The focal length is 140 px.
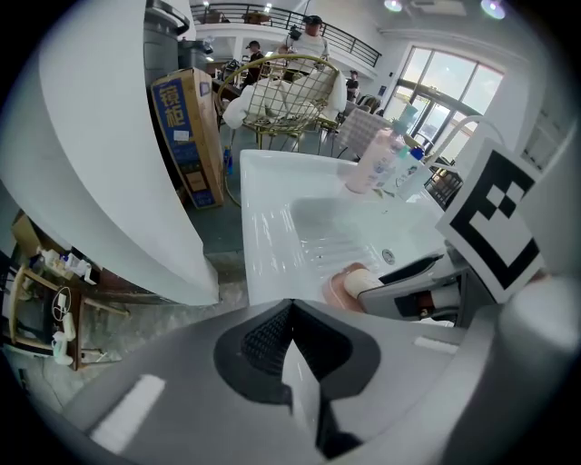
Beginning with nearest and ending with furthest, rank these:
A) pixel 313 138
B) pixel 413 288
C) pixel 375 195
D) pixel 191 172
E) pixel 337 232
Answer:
1. pixel 413 288
2. pixel 337 232
3. pixel 375 195
4. pixel 191 172
5. pixel 313 138

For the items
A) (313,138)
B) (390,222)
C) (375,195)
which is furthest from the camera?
(313,138)

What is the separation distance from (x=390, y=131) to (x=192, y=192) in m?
0.83

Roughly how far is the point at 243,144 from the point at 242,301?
1.39m

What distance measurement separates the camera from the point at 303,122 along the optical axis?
1.757 ft

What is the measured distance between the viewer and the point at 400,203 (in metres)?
0.34

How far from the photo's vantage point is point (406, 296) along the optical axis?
0.09m

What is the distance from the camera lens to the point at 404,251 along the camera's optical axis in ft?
1.45

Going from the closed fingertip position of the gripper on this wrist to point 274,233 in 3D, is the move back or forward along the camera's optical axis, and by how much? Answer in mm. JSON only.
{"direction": "forward", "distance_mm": 50}

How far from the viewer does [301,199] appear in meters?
0.23

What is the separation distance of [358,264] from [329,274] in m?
0.05

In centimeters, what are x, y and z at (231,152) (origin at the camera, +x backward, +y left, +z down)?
(-87.8, 43.8, -59.4)

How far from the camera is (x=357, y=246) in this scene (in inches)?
10.17

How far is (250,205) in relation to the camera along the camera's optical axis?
0.544 feet

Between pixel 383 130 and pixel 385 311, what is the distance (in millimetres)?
267

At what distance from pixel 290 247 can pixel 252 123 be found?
1.898ft

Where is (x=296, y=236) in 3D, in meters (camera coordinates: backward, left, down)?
(-0.179, -0.007, 0.005)

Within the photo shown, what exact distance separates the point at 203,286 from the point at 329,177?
0.65m

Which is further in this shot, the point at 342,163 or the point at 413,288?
the point at 342,163

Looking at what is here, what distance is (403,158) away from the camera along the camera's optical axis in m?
0.23

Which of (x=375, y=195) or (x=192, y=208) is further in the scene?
(x=192, y=208)

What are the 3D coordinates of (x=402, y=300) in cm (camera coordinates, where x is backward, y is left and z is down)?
(-9.2, -9.6, 5.8)

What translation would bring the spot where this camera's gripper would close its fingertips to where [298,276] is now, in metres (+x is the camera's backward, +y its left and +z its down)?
(-0.032, 0.000, -0.007)

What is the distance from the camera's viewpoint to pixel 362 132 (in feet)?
3.38

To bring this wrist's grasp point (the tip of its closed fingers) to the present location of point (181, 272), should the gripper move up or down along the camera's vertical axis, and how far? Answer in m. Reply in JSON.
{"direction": "down", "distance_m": 0.069}

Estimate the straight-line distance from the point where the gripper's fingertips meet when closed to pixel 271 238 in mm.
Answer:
70

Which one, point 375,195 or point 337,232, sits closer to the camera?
point 337,232
